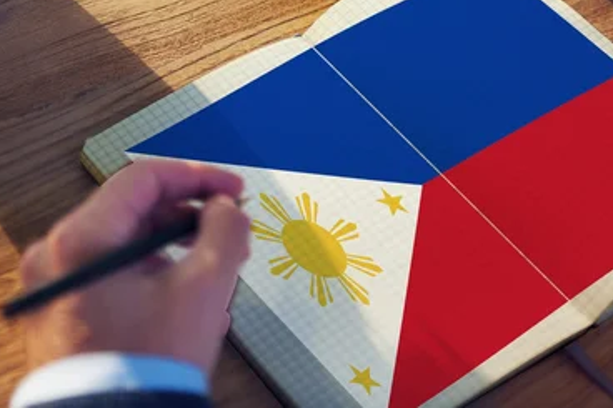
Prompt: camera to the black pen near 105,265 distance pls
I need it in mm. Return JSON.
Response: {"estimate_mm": 683}

